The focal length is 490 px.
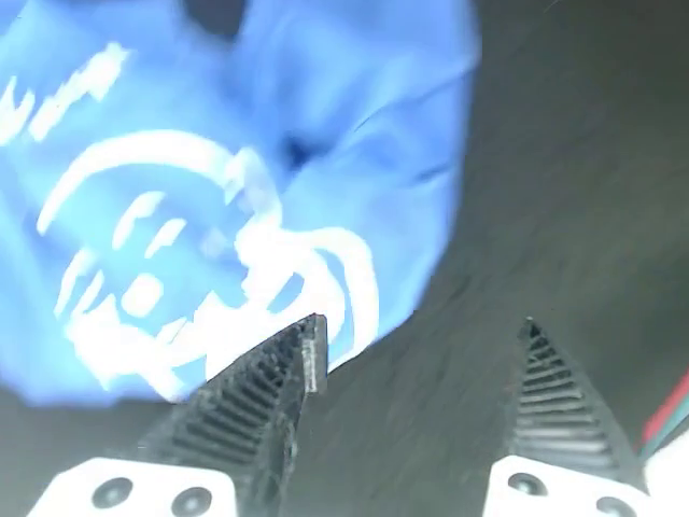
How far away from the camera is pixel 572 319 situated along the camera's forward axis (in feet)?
0.766

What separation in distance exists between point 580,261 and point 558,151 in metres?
0.052

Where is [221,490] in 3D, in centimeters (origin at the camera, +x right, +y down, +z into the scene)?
(-1.8, 3.6, 7.3)

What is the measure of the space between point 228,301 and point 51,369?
9.7 centimetres

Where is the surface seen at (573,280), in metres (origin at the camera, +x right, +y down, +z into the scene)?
(0.109, 0.014, 0.230)

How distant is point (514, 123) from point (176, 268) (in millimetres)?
167

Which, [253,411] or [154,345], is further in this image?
[154,345]

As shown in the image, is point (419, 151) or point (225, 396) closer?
point (225, 396)

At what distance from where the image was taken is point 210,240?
0.225 m

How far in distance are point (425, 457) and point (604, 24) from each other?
21.6 centimetres

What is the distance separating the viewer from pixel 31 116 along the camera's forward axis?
8.50 inches

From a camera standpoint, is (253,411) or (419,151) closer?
(253,411)

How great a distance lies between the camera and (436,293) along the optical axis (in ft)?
0.758

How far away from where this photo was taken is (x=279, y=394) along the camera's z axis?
101 millimetres

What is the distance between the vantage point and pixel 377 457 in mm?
249

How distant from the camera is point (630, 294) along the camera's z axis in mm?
231

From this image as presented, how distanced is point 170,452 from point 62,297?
182 mm

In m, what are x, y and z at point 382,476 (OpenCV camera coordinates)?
(0.022, 0.115, 0.252)

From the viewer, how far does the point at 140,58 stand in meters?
0.210

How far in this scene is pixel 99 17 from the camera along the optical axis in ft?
0.676

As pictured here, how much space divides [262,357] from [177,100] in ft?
0.479
